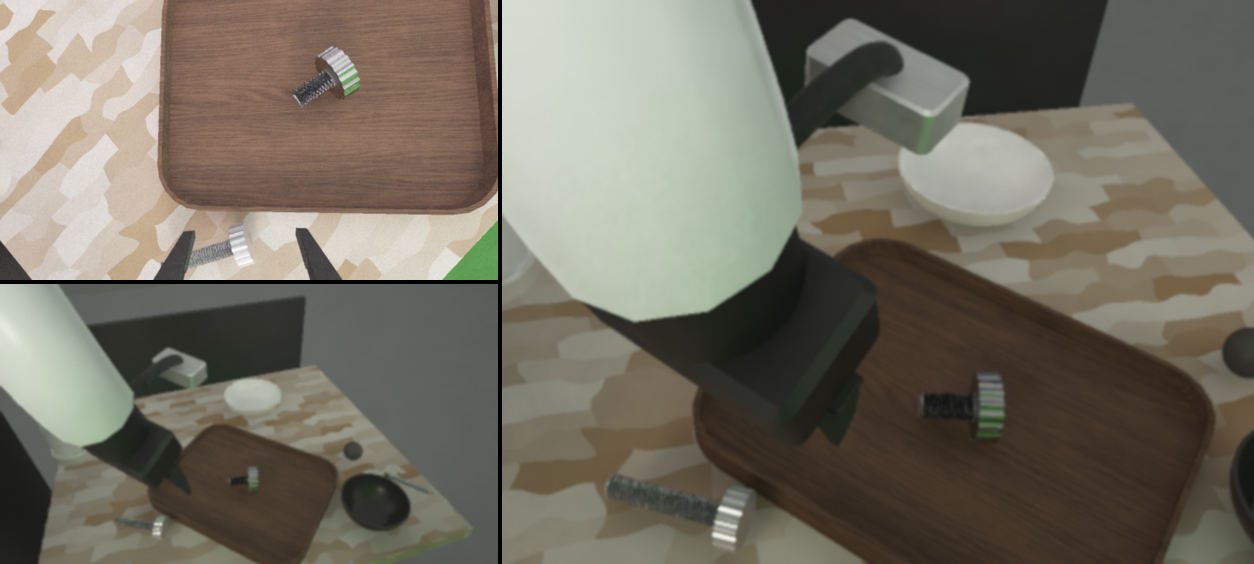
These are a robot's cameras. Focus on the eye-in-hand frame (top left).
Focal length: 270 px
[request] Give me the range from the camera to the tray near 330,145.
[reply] The tray near 330,145 sits about 27.2 centimeters away.
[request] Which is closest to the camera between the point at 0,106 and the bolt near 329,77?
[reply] The bolt near 329,77 is the nearer one.
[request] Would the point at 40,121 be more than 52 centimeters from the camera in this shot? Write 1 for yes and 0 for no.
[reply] 0
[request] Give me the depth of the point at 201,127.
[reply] 29.0 centimeters from the camera.
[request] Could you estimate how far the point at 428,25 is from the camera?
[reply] I'd say 27.2 centimeters.
